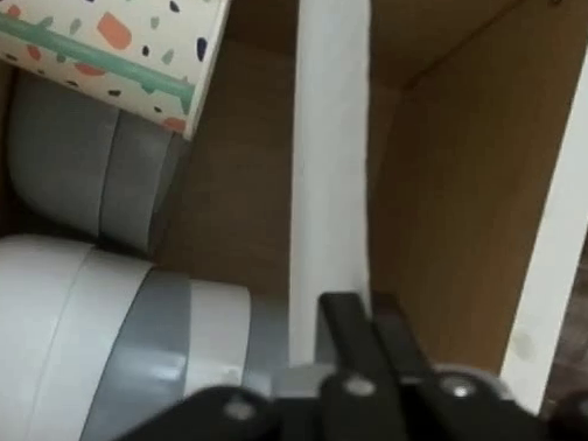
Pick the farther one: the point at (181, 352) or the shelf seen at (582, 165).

point at (181, 352)

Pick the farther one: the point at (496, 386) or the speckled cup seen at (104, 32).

speckled cup seen at (104, 32)

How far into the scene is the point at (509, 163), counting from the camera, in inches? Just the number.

16

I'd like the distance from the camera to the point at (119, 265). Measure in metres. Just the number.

0.51

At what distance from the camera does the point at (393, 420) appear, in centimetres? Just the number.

11

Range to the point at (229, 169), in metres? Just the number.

0.64

